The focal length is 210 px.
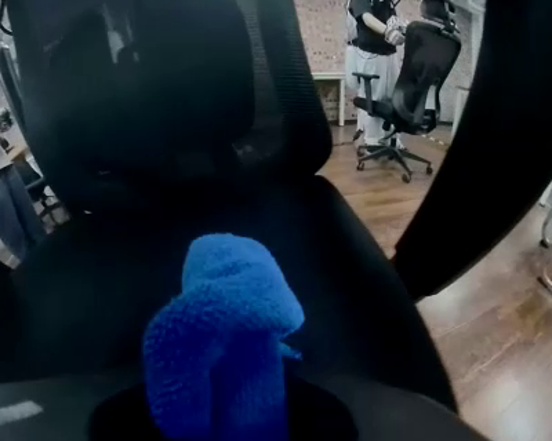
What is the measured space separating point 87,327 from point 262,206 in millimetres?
227

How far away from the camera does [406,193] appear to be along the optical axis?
1326 millimetres

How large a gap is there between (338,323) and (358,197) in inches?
50.70

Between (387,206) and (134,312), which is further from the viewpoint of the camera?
(387,206)

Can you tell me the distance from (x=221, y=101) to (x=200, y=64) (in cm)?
5.0

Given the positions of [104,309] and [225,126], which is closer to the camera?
[104,309]

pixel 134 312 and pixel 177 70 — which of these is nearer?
pixel 134 312

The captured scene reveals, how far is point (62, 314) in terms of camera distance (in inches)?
4.95

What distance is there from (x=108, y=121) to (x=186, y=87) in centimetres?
11.6

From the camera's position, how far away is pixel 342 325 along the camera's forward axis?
0.125 meters

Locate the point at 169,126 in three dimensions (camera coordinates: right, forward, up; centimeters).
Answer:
(-13.3, 24.0, 12.8)

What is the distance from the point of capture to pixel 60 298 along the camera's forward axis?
0.465 feet

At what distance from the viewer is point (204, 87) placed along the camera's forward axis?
0.720 feet

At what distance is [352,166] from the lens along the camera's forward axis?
5.599 ft

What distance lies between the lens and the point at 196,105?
23.2 cm

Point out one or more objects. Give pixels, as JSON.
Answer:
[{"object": "fluffy blue microfibre cloth", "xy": [224, 341]}]

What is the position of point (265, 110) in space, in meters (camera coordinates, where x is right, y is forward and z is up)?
(-0.009, 0.253, 0.138)

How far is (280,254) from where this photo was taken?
18.4 centimetres
